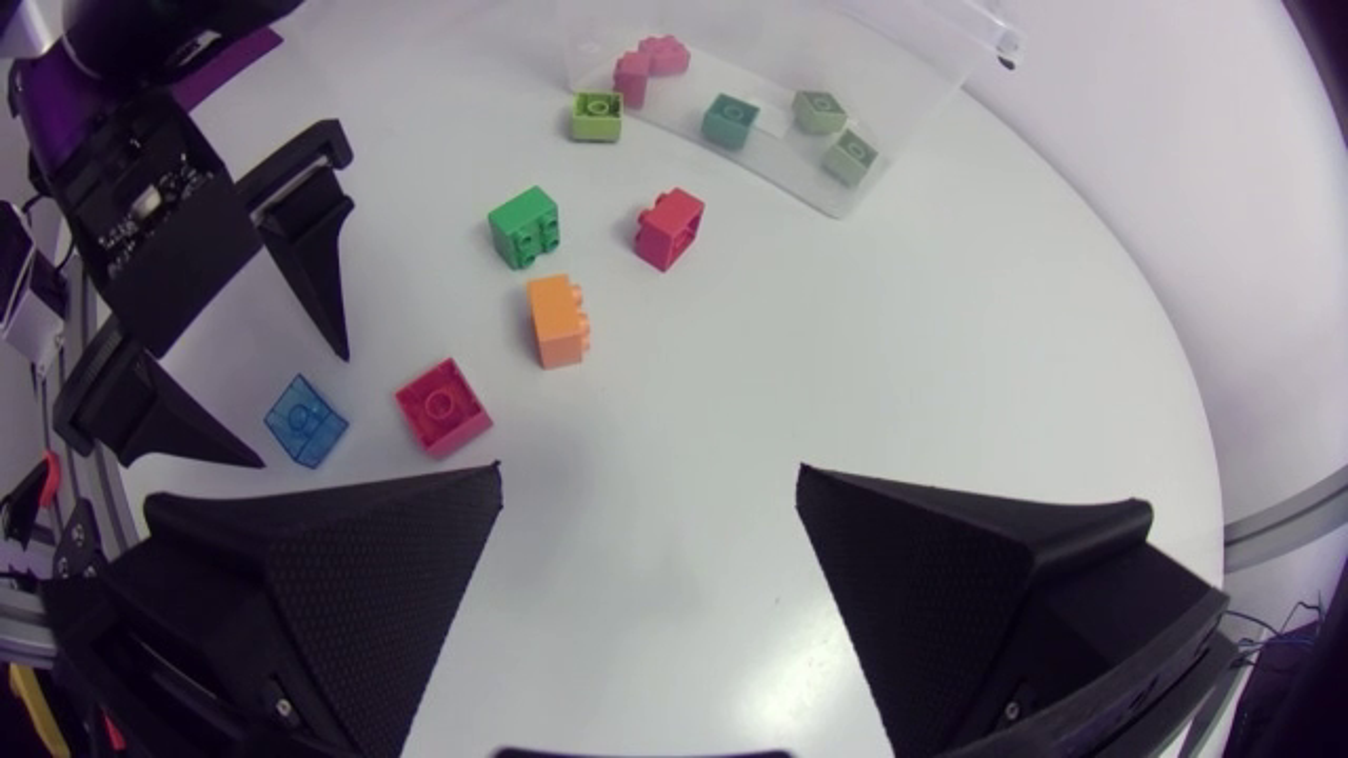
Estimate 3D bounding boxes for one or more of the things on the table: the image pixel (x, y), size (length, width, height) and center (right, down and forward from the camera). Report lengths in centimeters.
blue toy block: [302, 422], [3.4, 3.2, 2.3], [-17.5, 2.5, 18.1] cm
red toy block: [443, 413], [3.7, 3.2, 2.5], [-10.2, 1.6, 19.6] cm
orange toy block: [561, 329], [3.3, 2.4, 3.1], [-5.3, -2.4, 21.8] cm
red toy block: [668, 228], [3.4, 2.4, 3.1], [-0.3, -7.8, 24.8] cm

